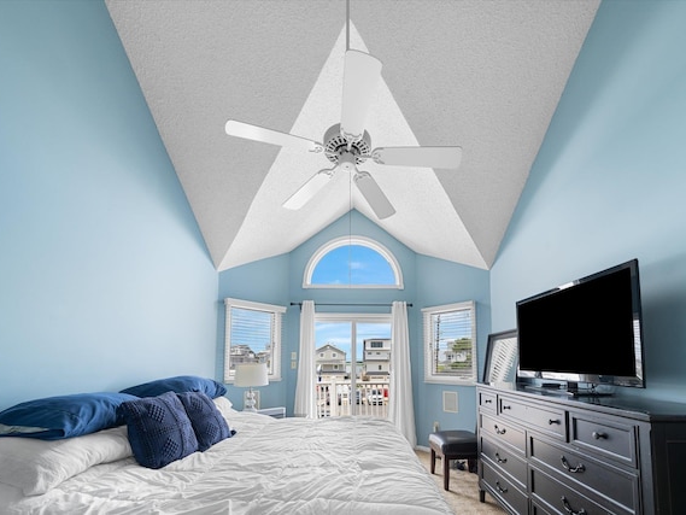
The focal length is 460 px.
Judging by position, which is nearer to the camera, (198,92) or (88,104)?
(88,104)

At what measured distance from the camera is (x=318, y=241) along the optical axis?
6719mm

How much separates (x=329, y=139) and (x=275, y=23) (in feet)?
3.79

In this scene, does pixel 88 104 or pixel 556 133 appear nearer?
pixel 88 104

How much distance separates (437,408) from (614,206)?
4.01 m

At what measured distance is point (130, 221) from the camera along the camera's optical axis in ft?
11.0

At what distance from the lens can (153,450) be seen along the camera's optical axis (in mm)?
2162

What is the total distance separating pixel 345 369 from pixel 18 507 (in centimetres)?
527

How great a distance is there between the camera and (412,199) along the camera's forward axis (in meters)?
4.90

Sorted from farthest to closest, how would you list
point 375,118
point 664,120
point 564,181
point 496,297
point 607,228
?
point 496,297, point 375,118, point 564,181, point 607,228, point 664,120

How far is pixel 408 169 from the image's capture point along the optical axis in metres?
4.34

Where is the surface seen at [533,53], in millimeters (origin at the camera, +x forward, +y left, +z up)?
(3141, -1269, 1359)

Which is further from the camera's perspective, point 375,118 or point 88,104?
point 375,118

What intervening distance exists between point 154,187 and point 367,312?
363cm

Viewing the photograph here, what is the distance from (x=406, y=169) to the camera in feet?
14.3

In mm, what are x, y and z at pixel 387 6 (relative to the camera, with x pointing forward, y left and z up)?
(2992, -285, 1608)

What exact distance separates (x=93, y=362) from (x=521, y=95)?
11.2 ft

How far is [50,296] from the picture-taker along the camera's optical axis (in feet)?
8.00

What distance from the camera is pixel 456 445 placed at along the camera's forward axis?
4.17 metres

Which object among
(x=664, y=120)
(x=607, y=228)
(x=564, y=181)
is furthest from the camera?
(x=564, y=181)

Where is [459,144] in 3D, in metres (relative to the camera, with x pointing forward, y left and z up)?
(3.78, -0.94, 0.91)

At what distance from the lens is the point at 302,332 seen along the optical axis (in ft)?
20.9

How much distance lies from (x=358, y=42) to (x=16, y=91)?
7.19 ft
